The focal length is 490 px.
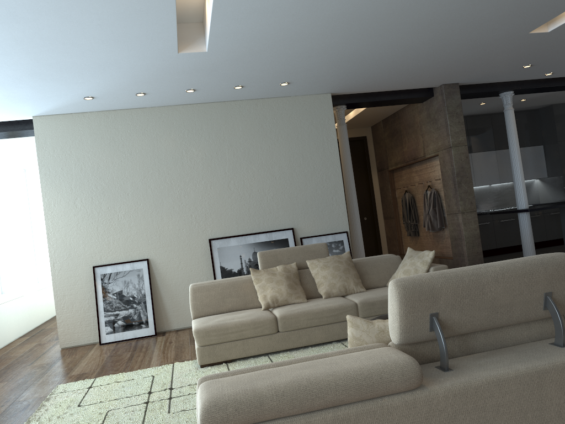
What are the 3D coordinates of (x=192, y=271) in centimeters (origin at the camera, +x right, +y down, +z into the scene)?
(-121, 80, 657)

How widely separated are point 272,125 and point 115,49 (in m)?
2.77

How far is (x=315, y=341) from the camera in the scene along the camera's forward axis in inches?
181

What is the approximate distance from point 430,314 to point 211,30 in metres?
3.42

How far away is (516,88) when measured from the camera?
8007mm

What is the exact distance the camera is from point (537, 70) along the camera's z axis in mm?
7383

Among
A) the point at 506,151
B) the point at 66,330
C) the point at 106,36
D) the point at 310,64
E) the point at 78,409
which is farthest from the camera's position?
the point at 506,151

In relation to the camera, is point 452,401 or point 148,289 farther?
point 148,289

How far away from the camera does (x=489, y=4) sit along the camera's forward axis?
15.1ft

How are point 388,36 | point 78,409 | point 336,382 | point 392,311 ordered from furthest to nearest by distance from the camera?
point 388,36 → point 78,409 → point 392,311 → point 336,382

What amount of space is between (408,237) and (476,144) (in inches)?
110

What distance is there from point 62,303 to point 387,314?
14.1ft

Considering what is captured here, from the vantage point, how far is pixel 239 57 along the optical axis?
511 centimetres

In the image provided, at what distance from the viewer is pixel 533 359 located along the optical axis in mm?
1809

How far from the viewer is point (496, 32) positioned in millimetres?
5413

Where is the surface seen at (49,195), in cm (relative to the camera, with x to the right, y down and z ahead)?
(-298, -22, 627)

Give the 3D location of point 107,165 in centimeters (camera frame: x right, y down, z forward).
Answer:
(-230, -61, 643)

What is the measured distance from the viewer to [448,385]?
1.68 m

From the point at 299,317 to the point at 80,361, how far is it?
2.59 m

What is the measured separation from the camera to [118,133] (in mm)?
6474

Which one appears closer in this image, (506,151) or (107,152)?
(107,152)

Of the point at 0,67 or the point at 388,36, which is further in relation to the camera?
the point at 388,36

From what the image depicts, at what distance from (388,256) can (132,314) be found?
10.8 feet
